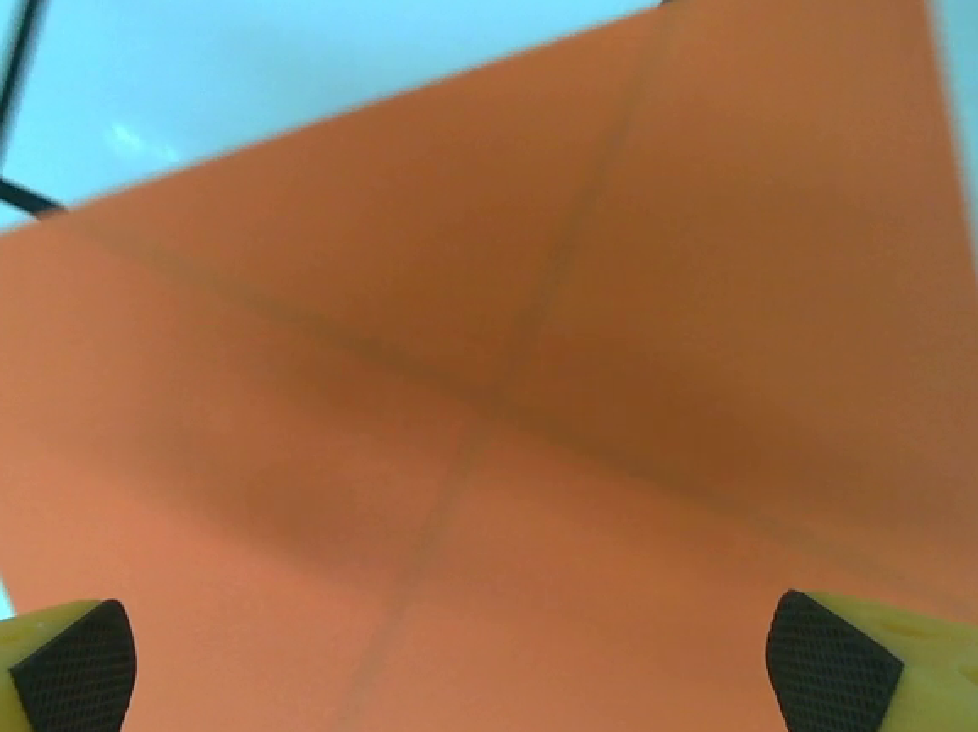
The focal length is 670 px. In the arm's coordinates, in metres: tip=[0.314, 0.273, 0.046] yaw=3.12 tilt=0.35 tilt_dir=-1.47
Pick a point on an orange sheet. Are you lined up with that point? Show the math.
Orange sheet: pixel (471, 396)
Where the gripper would land: (457, 546)
Error right in the image ≈ 0.003 m
Error up in the image ≈ 0.029 m
Image right, in the arm's axes = (cos(yaw), sin(yaw)) = (cos(3.12), sin(3.12)) = (-1.000, 0.022)
Image up, in the arm's axes = (-sin(yaw), cos(yaw)) = (-0.022, -1.000)
Move = error right × image right + error up × image up = 0.003 × (-1.000, 0.022) + 0.029 × (-0.022, -1.000) = (-0.004, -0.029) m
Goal = tip + move = (0.314, 0.273) + (-0.004, -0.029) = (0.310, 0.244) m
Length of the move = √((-0.004)² + (-0.029)²) = 0.029 m
Lined up (within 0.02 m)? 0.029 ≥ 0.02, so no
